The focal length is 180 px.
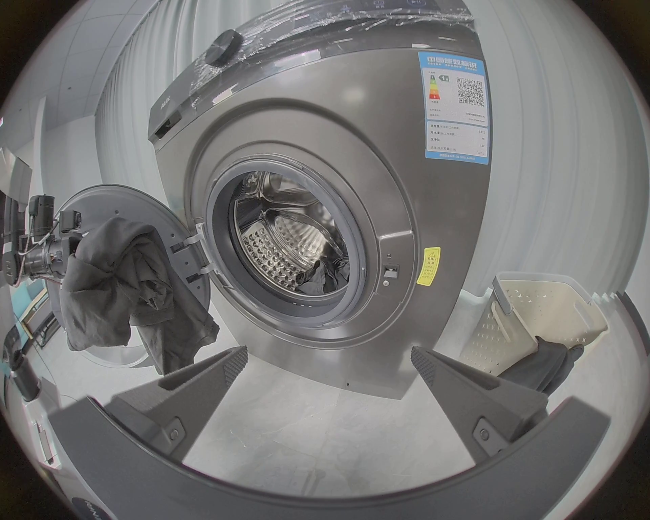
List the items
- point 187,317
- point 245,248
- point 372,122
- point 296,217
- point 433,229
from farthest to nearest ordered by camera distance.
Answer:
point 296,217 > point 245,248 > point 187,317 > point 433,229 > point 372,122

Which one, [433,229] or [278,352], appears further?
[278,352]

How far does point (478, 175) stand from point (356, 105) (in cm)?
14.0

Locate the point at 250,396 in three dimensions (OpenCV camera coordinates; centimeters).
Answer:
(-25.1, 45.8, 46.8)

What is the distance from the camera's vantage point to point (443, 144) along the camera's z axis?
12.9 centimetres

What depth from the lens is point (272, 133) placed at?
18.8cm

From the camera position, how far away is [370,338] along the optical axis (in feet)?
0.990

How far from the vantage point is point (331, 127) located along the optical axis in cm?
16.2

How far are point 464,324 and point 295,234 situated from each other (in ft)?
2.615

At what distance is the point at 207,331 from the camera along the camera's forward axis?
0.285m

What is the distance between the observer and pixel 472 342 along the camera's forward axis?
41.5 centimetres

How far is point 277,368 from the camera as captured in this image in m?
0.561

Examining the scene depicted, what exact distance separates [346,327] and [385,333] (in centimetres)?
7.2

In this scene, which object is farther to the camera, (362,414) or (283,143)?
(362,414)

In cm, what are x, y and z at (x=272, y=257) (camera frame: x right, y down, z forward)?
(-18.9, -1.0, 61.3)

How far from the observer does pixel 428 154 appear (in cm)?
14.0

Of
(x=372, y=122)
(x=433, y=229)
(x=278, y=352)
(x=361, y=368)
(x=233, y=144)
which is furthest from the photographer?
(x=278, y=352)

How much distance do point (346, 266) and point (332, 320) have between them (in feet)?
0.810

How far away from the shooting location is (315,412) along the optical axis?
1.388 ft

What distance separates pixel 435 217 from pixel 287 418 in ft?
2.032

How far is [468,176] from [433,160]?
40 mm

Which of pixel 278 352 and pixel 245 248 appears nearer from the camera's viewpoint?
pixel 245 248

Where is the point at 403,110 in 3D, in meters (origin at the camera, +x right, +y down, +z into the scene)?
(0.074, -0.141, 0.126)
